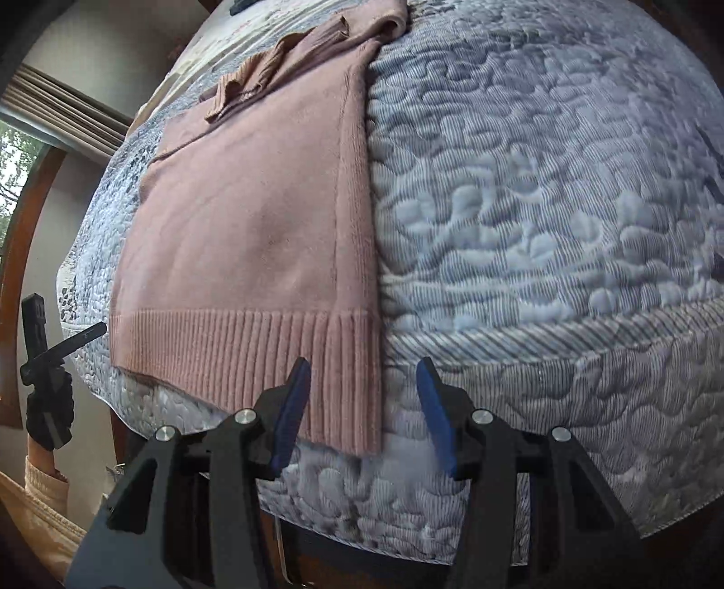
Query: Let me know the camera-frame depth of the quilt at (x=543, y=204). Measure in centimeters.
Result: 11.8 cm
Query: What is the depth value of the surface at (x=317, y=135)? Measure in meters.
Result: 0.188 m
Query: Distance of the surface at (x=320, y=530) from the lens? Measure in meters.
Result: 0.147 m
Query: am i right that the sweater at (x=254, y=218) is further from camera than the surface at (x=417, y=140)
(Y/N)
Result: Y
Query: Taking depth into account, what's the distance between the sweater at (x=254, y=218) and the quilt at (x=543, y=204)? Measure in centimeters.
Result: 19.8 cm
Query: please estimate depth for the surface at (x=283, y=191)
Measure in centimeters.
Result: 19.1 cm
